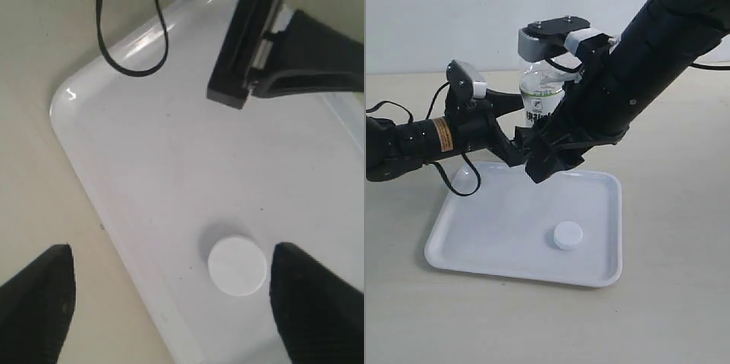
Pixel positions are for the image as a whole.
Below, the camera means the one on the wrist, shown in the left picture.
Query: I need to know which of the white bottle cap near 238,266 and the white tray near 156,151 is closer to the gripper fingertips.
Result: The closer one is the white bottle cap.
